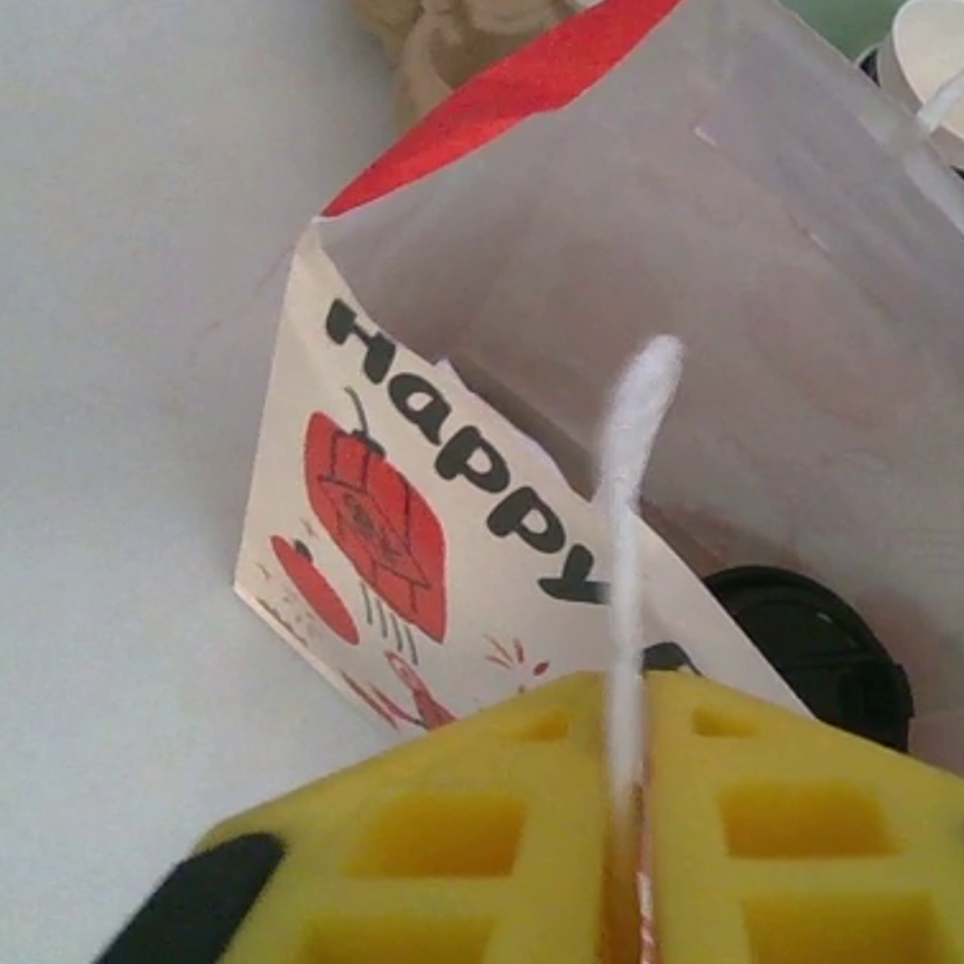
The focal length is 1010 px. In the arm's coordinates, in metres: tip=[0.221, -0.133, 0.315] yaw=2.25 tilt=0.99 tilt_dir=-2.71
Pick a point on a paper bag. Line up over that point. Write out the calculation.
Paper bag: pixel (817, 276)
Where the gripper would land: (322, 840)
Error right in the picture ≈ 0.088 m
Error up in the picture ≈ 0.125 m
Picture right, in the arm's axes = (cos(yaw), sin(yaw)) = (cos(2.25), sin(2.25)) = (-0.628, 0.778)
Picture up, in the arm's axes = (-sin(yaw), cos(yaw)) = (-0.778, -0.628)
Move = error right × picture right + error up × picture up = 0.088 × (-0.628, 0.778) + 0.125 × (-0.778, -0.628) = (-0.153, -0.010) m
New position = tip + move = (0.221, -0.133) + (-0.153, -0.010) = (0.068, -0.143) m
Distance to move = √((-0.153)² + (-0.010)²) = 0.153 m
Lined up to begin with (within 0.02 m)? 0.153 ≥ 0.02, so no
